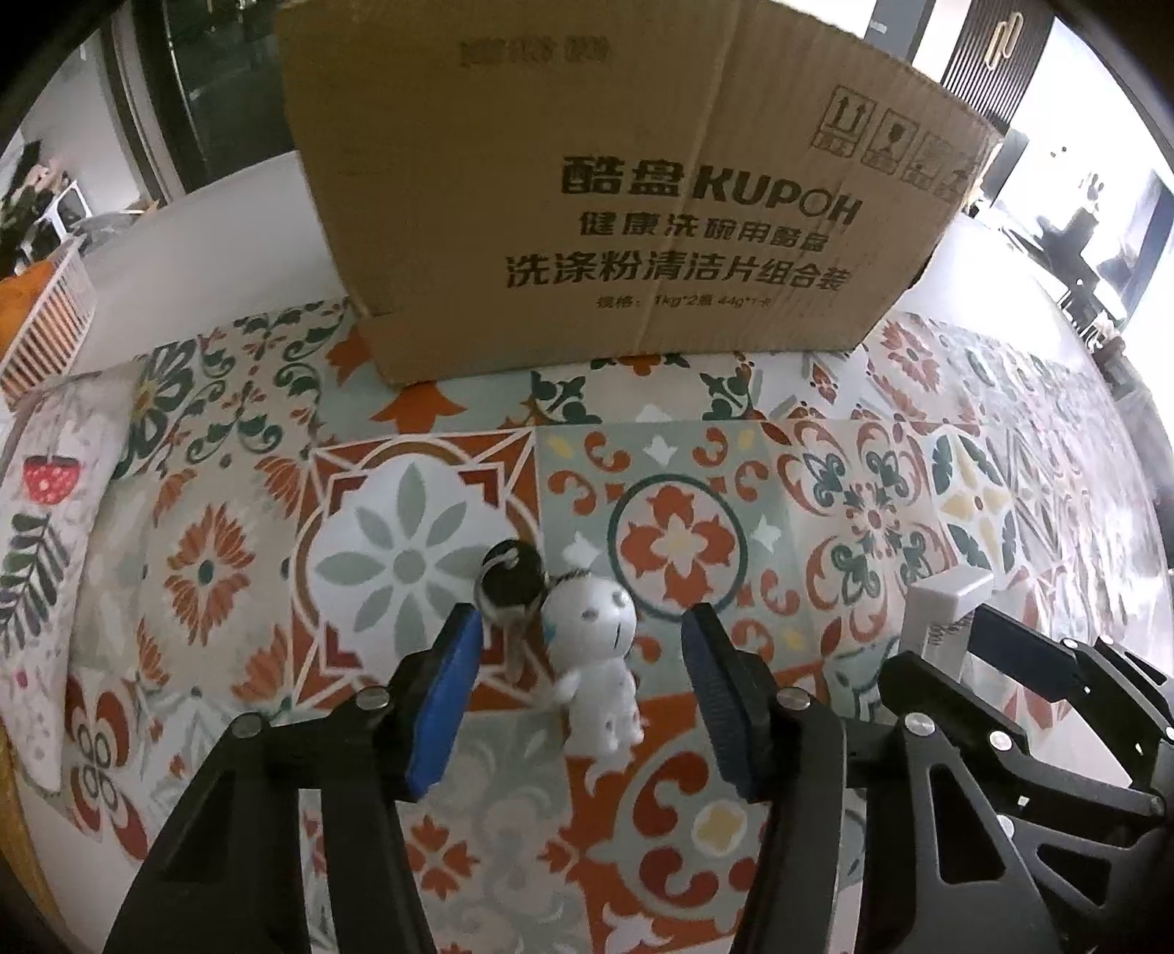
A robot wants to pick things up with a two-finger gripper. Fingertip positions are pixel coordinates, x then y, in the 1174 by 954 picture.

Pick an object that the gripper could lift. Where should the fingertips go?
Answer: [[507, 670], [668, 658]]

